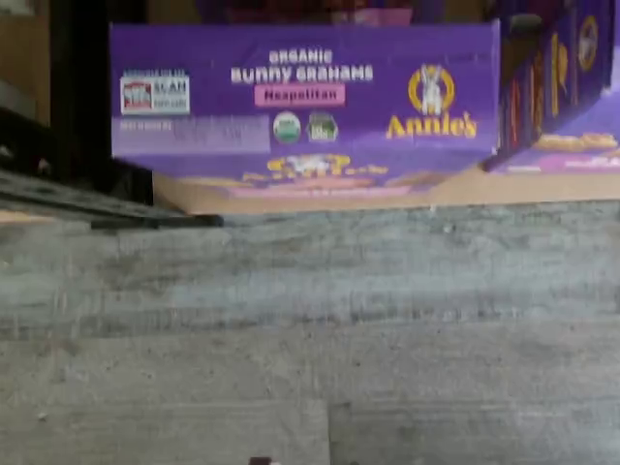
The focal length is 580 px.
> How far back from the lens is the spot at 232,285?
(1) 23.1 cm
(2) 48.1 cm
2
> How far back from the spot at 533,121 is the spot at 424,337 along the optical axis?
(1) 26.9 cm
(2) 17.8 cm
2
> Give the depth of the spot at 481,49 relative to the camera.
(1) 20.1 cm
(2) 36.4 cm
1
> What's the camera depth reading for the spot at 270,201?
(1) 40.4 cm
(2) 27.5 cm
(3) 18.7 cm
1
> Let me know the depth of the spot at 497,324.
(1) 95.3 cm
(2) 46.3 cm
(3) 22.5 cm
2
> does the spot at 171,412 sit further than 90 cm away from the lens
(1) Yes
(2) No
2
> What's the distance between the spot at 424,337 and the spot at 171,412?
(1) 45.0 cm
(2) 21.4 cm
2
